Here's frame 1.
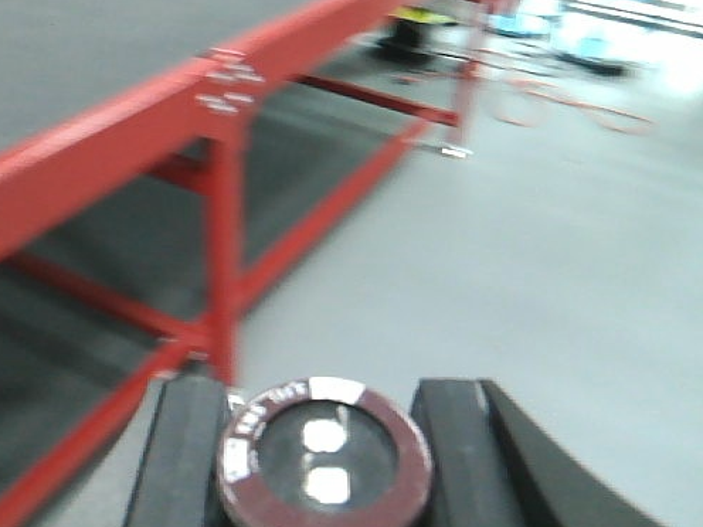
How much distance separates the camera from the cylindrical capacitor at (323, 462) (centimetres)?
10.1
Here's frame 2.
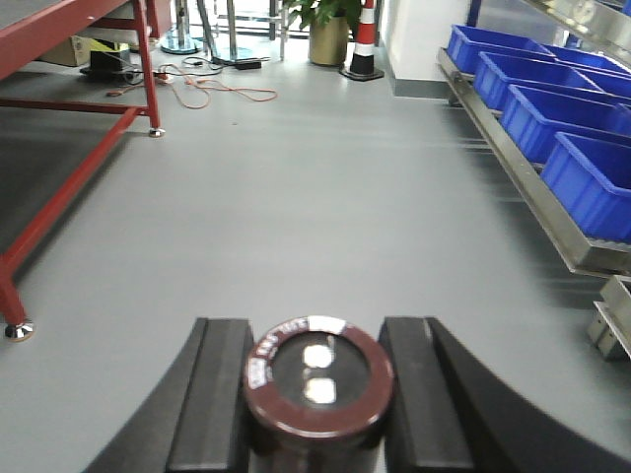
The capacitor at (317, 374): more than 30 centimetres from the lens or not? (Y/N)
N
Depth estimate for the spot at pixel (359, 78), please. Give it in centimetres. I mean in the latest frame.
306.0
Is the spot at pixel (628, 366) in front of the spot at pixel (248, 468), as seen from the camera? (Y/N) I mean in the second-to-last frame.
N
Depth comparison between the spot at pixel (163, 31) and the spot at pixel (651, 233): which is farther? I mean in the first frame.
spot at pixel (651, 233)
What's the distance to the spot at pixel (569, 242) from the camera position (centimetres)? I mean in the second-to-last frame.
194.2
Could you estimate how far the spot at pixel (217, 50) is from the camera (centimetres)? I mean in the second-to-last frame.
103.3
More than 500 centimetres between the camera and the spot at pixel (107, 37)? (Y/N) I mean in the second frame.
N
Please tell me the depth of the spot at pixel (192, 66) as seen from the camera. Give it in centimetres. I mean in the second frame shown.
310.7
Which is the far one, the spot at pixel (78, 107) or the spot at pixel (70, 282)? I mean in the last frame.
spot at pixel (78, 107)
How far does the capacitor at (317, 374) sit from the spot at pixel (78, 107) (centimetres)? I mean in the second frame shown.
255.4
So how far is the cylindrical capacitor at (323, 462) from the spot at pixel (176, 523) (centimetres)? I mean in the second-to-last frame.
2.2
